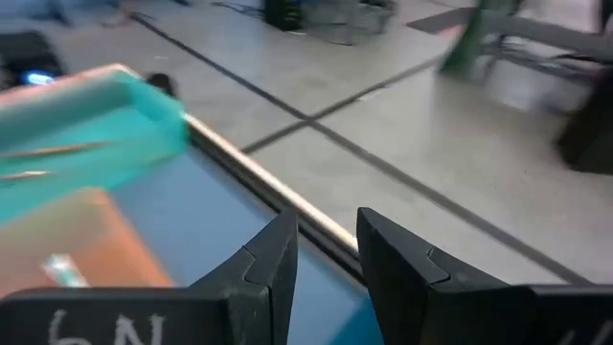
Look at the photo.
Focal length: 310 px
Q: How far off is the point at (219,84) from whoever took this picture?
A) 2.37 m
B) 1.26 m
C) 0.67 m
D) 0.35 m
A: A
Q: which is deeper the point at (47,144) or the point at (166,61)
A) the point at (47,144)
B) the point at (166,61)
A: B
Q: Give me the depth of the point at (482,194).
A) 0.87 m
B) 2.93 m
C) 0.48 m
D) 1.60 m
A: D
